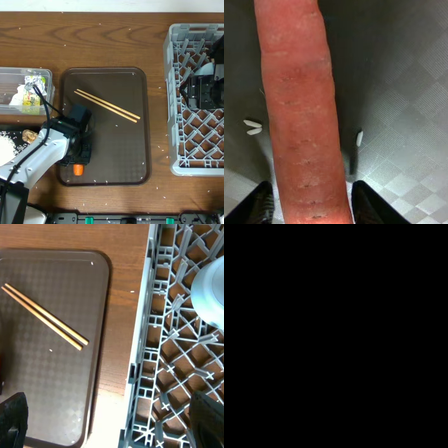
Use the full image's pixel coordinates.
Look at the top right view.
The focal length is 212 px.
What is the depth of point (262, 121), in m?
0.08
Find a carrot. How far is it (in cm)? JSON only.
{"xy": [299, 104], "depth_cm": 6.2}
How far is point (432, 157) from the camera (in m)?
0.10
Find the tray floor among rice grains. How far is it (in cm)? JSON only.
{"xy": [253, 126], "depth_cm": 8.4}
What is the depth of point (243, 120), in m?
0.08
